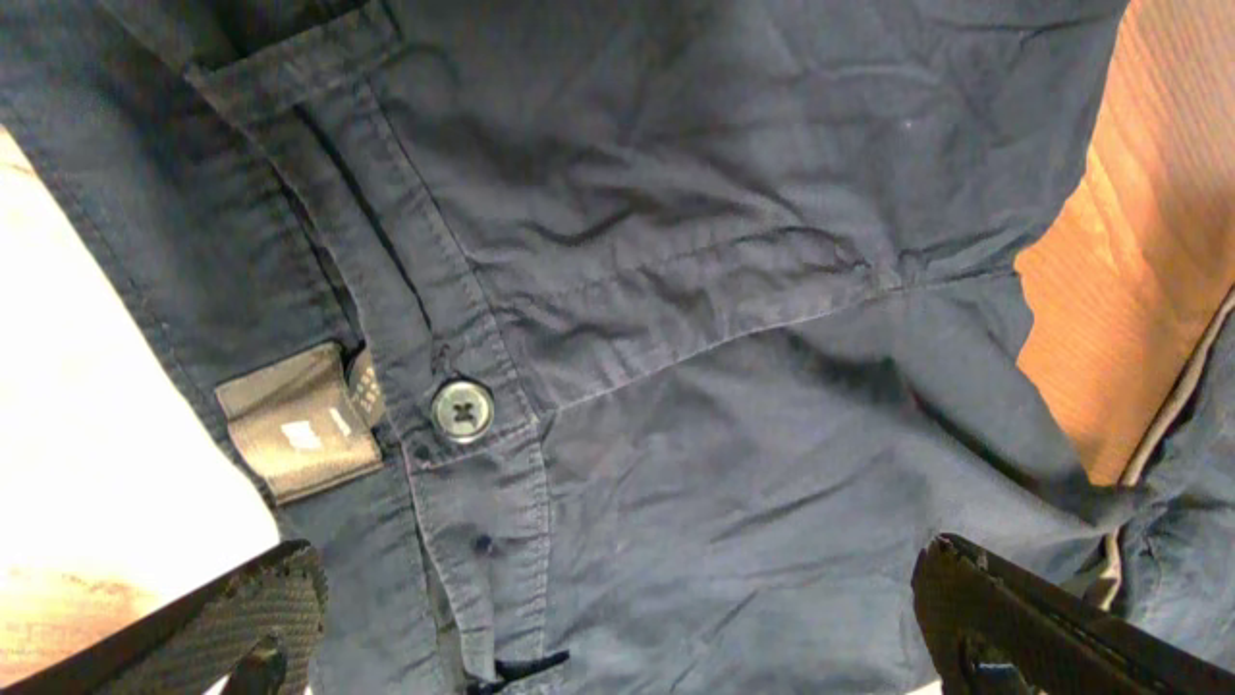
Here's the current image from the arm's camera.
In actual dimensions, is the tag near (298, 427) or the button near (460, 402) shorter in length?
The button.
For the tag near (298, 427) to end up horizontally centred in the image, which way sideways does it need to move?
Right.
